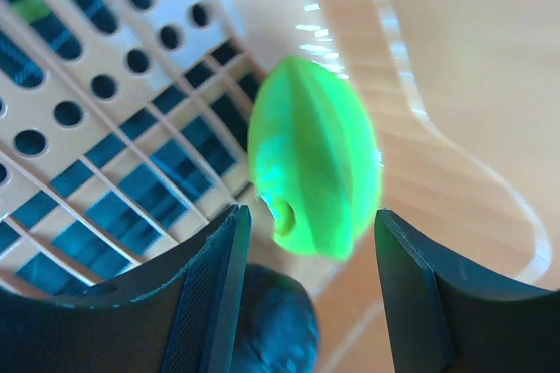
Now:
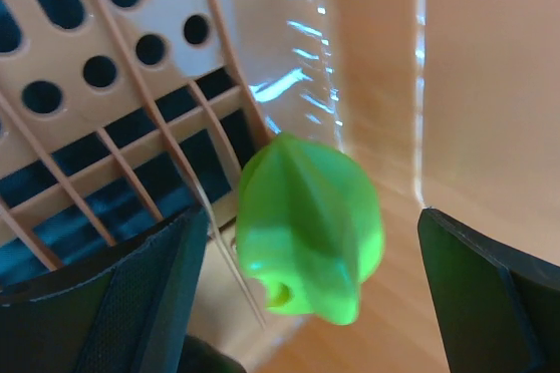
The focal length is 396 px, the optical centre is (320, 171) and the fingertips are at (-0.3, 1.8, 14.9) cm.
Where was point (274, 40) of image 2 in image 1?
[268, 14]
